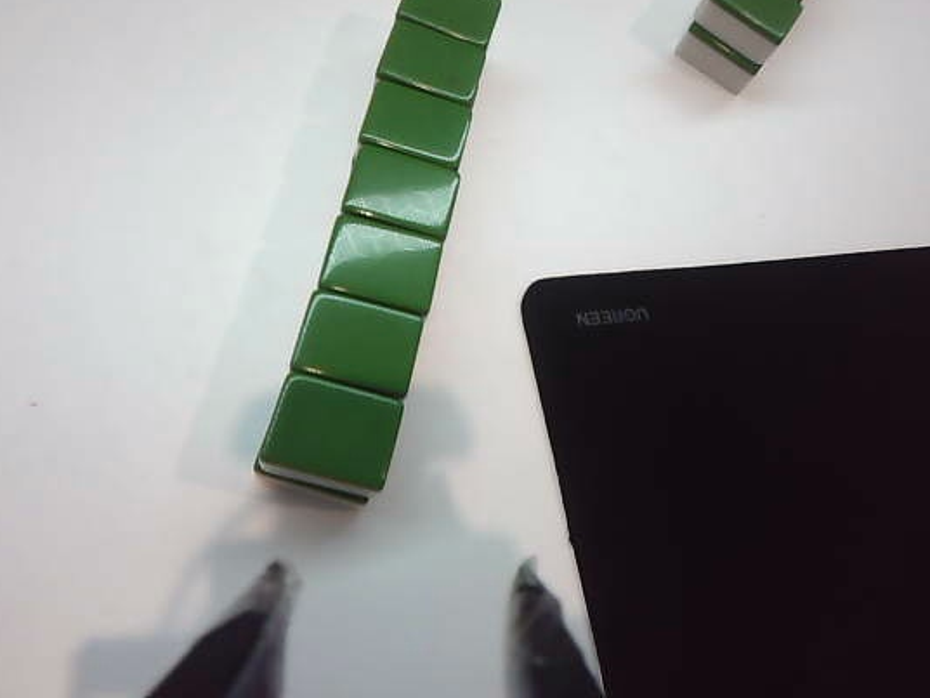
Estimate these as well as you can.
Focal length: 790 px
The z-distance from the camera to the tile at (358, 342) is 28.8 cm.
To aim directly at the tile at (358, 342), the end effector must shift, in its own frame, down.
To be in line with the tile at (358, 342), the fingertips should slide 3.5 cm to the left.
